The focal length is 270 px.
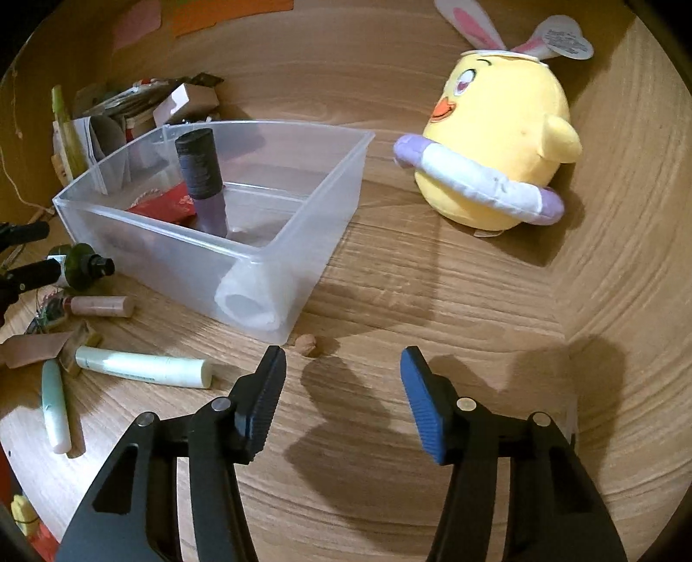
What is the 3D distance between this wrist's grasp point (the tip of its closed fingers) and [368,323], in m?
0.036

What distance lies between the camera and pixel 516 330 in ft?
0.515

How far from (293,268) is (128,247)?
113 millimetres

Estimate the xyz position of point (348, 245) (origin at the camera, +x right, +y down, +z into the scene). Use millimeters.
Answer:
(6, -32, 204)

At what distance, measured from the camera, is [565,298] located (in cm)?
16.3

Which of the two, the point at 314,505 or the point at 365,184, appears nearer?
the point at 314,505

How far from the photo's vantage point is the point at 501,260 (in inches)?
8.07

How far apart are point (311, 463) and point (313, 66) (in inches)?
15.16

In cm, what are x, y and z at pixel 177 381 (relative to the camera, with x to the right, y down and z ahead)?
(-8.3, 4.8, 11.1)

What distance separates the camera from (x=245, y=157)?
0.763ft

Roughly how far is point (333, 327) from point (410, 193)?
0.609 feet

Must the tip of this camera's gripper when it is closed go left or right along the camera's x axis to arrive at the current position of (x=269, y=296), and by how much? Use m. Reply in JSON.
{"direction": "left", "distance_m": 0.031}

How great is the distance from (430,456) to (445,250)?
15.7 cm

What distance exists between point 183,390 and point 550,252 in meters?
0.311

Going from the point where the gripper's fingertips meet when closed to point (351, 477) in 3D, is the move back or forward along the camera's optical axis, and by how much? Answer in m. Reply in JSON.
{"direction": "back", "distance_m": 0.029}

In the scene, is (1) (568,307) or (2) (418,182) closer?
(1) (568,307)

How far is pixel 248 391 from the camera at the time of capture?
79 mm

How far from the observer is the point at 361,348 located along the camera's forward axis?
147 mm

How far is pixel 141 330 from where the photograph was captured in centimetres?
14.1

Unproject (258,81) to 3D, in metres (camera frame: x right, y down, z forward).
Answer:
(-0.113, -0.281, 0.271)

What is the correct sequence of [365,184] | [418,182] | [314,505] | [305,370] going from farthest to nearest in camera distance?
1. [365,184]
2. [418,182]
3. [305,370]
4. [314,505]

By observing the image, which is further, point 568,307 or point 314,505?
point 568,307

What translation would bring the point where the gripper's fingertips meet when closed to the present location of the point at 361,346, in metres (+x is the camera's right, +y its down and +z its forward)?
(0.010, -0.003, 0.019)

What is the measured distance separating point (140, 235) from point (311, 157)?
15.9cm

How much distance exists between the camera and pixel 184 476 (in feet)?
0.293

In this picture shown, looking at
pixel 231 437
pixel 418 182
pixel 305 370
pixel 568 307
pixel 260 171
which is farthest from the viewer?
pixel 260 171

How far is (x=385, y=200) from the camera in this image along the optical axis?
0.254 meters
